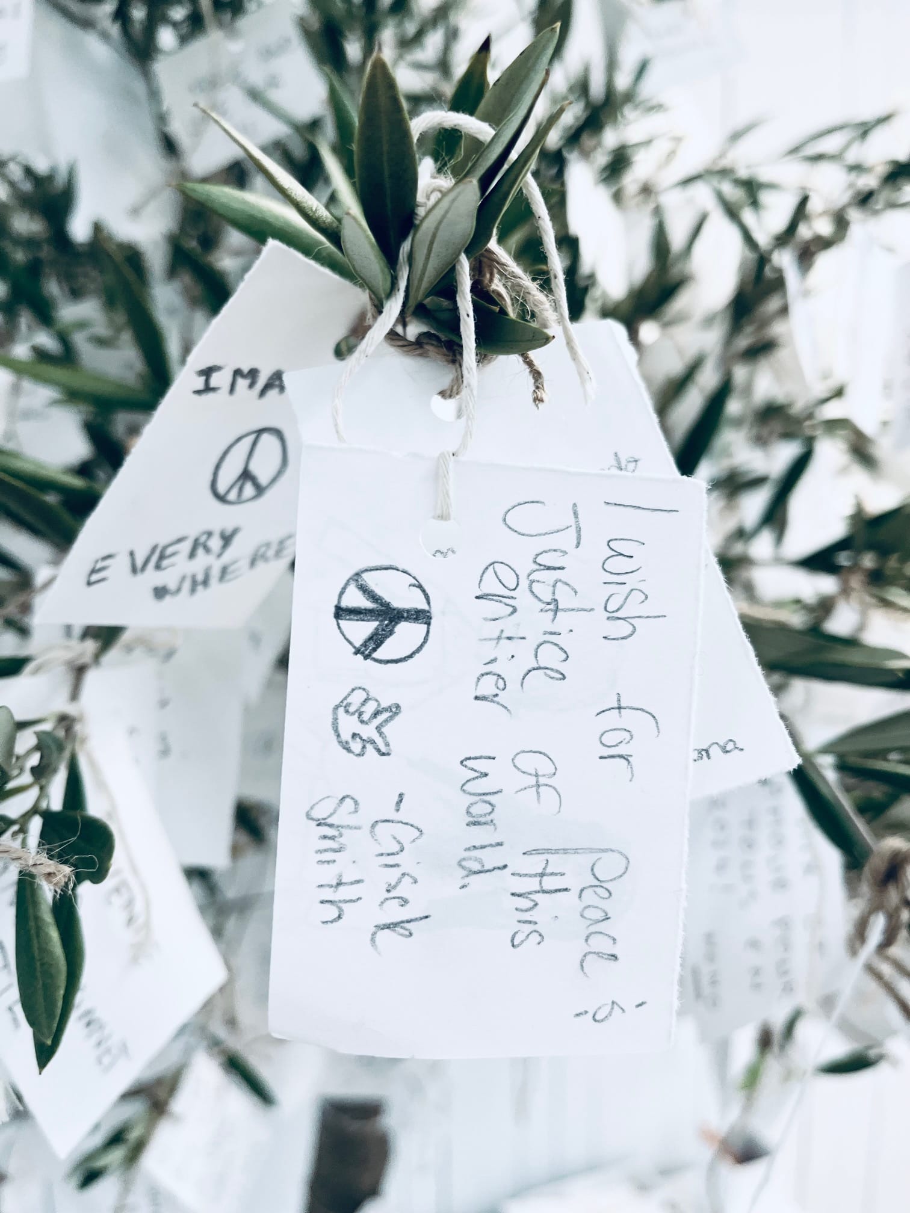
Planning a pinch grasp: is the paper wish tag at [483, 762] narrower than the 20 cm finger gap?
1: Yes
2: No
1
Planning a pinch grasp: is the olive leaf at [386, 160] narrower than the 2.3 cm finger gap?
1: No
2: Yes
2
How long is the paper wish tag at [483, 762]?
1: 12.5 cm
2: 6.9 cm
1
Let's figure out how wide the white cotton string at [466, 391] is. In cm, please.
0.3 cm
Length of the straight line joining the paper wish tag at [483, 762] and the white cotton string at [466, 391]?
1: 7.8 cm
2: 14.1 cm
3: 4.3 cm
1
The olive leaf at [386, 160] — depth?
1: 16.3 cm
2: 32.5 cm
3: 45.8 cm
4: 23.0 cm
4
